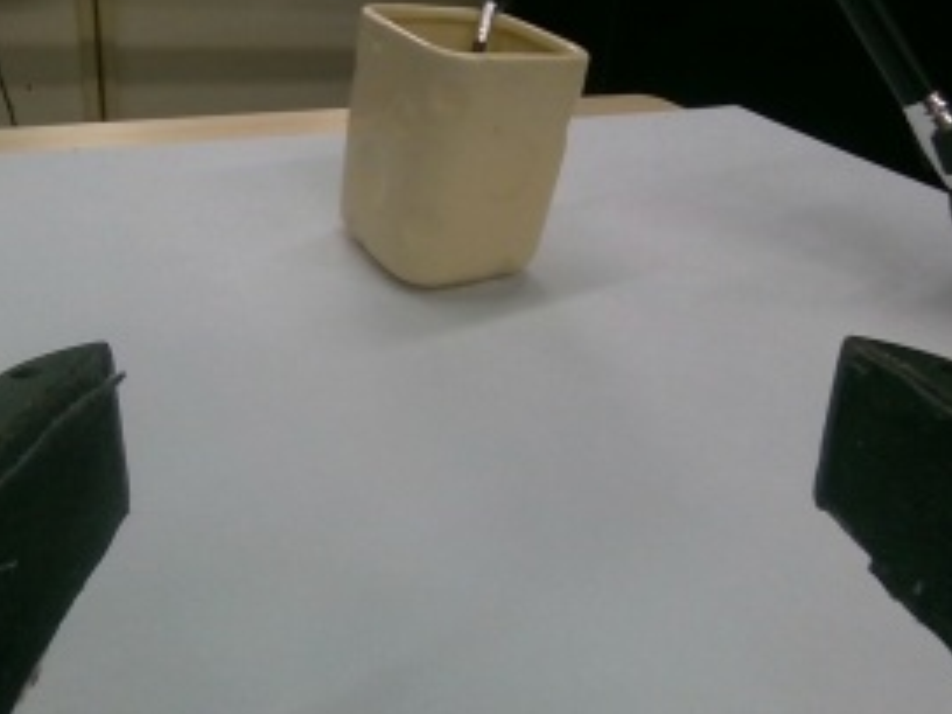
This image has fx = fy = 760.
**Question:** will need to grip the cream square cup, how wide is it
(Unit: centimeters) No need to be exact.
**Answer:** 10 cm

